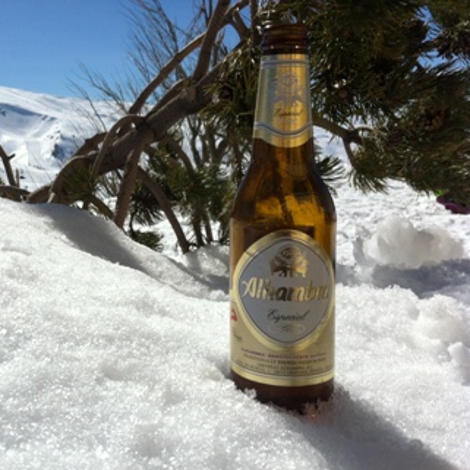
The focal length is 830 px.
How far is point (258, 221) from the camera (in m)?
0.496
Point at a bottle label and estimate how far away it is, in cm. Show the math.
Pixel: (283, 312)
Opposite edges: (283, 385), (284, 230)
Size in pixels = √((284 - 283)² + (385 - 230)²) = 155 px
Physical size ≈ 8.8 cm
Depth = focal length × physical size / size in pixels = 830 × 8.8 / 155 = 47.1 cm
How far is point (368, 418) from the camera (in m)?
0.469
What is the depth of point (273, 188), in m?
0.503
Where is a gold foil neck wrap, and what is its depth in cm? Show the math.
Pixel: (283, 101)
Opposite edges: (283, 147), (284, 54)
Size in pixels = √((284 - 283)² + (147 - 54)²) = 93 px
Physical size ≈ 5.4 cm
Depth = focal length × physical size / size in pixels = 830 × 5.4 / 93 = 48.2 cm
